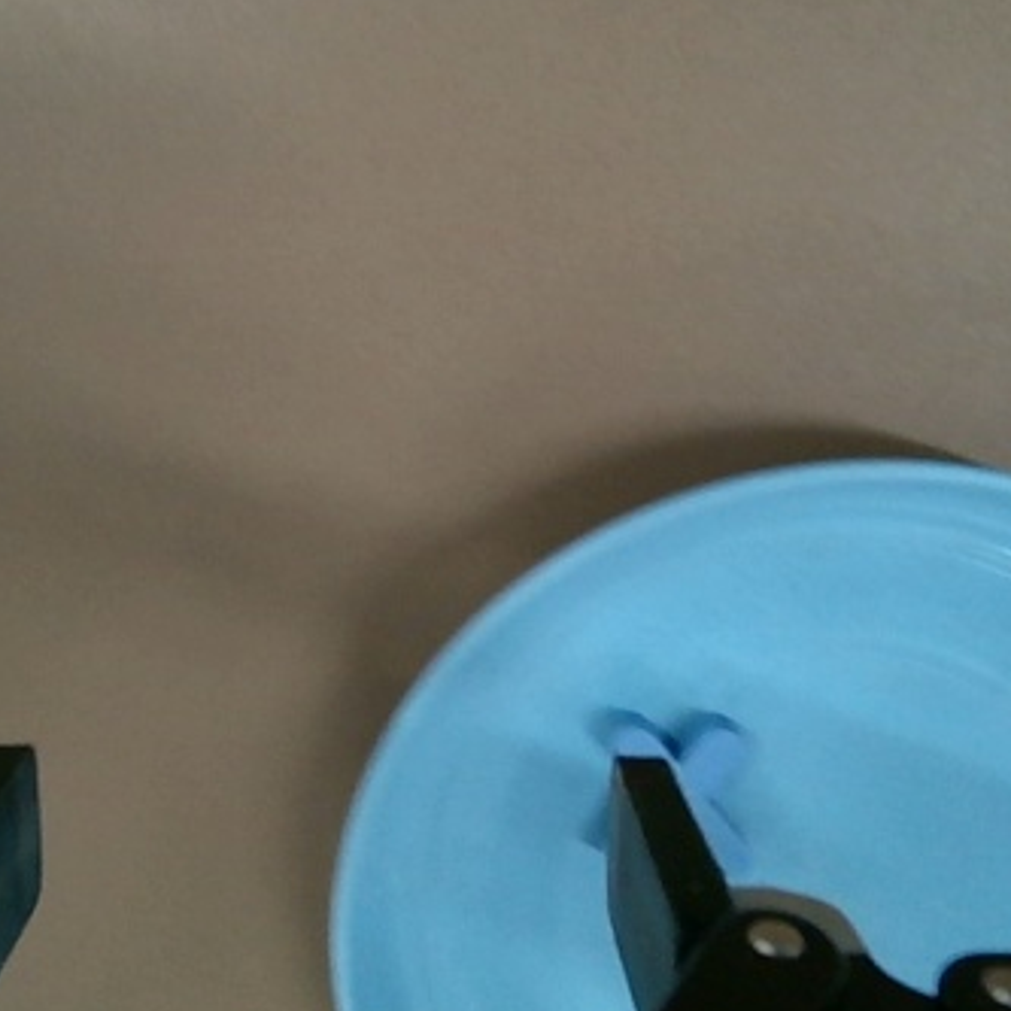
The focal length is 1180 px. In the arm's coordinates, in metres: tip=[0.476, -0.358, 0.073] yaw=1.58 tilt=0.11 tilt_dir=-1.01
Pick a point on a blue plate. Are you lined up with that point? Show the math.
Blue plate: pixel (997, 678)
Going straight down, the gripper lands at: (385, 627)
Gap right in the picture ~ 0.120 m
Gap up in the picture ~ -0.007 m
Picture right, in the arm's axes = (cos(yaw), sin(yaw)) = (cos(1.58), sin(1.58)) = (-0.009, 1.000)
Picture up, in the arm's axes = (-sin(yaw), cos(yaw)) = (-1.000, -0.009)
Move = gap right * picture right + gap up * picture up = 0.120 * (-0.009, 1.000) + (-0.007) * (-1.000, -0.009) = (0.006, 0.120) m
Target = tip + move = (0.476, -0.358) + (0.006, 0.120) = (0.482, -0.238) m
Distance to move = sqrt(0.006**2 + 0.120**2) = 0.120 m
Lined up (within 0.02 m)? 0.120 >= 0.02, so no
